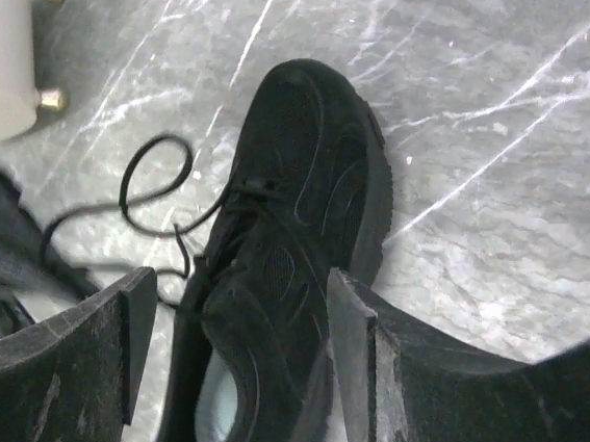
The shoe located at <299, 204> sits 25.9 cm from the camera.
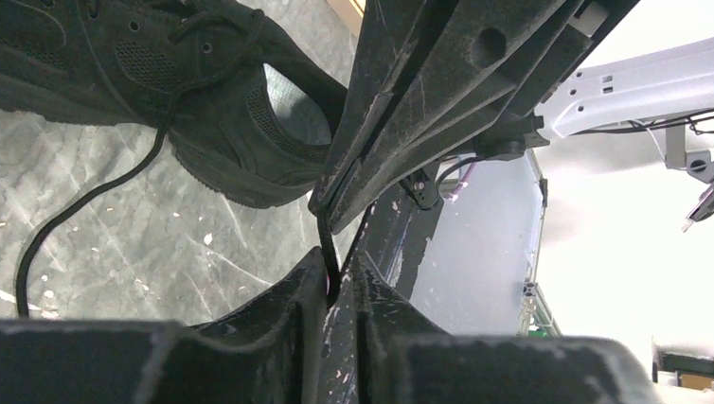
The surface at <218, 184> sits 27.8 cm from the camera.
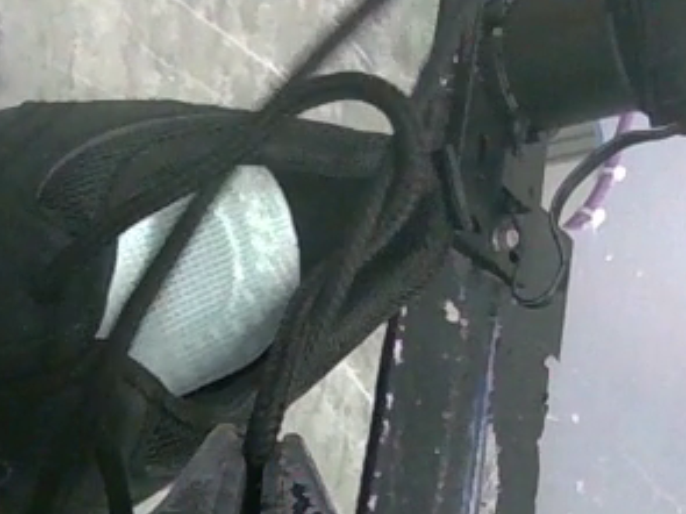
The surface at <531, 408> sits 46.1 cm from the camera.
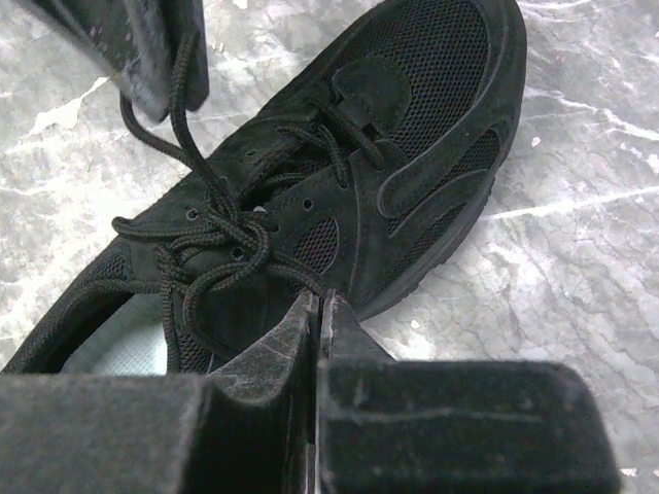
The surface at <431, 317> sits 22.2 cm from the camera.
